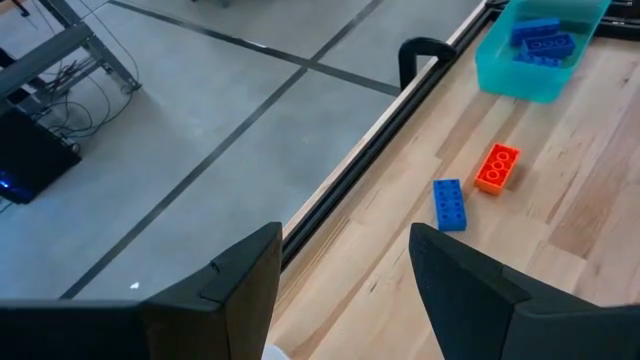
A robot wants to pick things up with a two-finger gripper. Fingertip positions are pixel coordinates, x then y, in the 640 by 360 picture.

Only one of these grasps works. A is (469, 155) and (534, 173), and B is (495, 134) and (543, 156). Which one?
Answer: A

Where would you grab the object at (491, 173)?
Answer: [[474, 165], [518, 180]]

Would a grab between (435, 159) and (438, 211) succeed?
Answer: No

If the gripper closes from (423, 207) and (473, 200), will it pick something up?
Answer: Yes

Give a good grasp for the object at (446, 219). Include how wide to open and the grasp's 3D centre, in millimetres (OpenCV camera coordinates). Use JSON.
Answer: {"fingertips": [[426, 208], [471, 205]], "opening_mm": 53, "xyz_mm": [157, 30, 401]}

